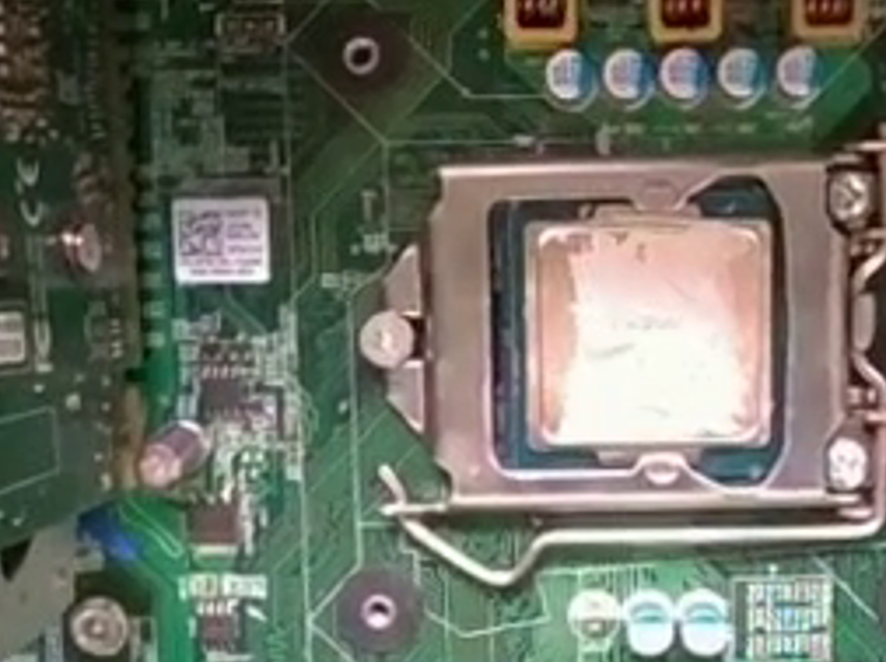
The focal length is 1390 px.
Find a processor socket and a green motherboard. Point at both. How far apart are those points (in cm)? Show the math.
Processor socket: pixel (635, 352), depth ~ 18.3 cm
Green motherboard: pixel (372, 187), depth ~ 18.5 cm
Difference in the image plane ~ 4.1 cm
Depth difference = 18.5 - 18.3 = 0.2 cm
Total distance = sqrt(difference in the image plane**2 + depth difference**2) = sqrt(4.1**2 + 0.2**2) = 4.1 cm
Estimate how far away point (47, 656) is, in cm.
19.3
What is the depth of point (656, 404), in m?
0.184
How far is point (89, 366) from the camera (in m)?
0.166
